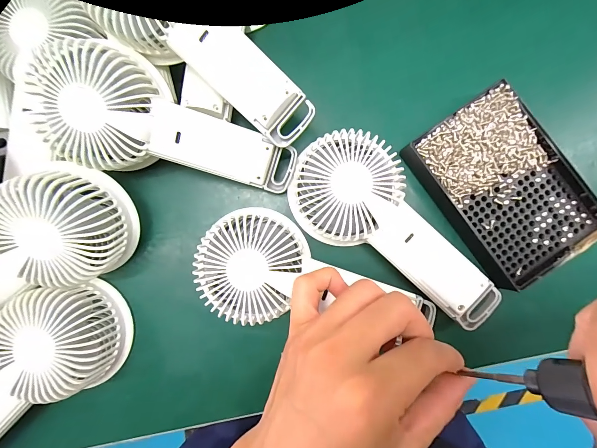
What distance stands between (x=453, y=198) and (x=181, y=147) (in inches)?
8.15

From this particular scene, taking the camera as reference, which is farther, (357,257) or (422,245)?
(357,257)

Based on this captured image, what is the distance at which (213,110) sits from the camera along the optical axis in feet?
0.735

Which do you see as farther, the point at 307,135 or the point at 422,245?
the point at 307,135

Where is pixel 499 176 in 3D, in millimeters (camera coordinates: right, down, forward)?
(155, -36, 226)

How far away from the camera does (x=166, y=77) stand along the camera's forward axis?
230mm

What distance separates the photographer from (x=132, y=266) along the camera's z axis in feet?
0.795

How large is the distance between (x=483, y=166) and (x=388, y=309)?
0.472 ft

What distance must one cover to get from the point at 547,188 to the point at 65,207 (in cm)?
34.4

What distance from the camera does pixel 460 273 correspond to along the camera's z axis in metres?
0.212

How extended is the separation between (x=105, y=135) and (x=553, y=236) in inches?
13.16

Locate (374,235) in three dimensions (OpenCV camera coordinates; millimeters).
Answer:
(55, 8, 213)

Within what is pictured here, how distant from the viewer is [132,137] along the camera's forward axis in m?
0.199

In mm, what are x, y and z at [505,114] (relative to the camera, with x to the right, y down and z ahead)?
(155, -82, 220)

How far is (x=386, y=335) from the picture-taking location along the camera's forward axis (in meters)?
0.152

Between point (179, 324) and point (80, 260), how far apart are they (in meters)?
0.087

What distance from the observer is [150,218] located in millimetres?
244

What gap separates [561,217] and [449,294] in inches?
4.30

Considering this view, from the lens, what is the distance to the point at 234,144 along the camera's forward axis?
0.711ft

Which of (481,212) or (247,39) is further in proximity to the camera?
(481,212)

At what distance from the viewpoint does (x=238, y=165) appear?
0.727 ft
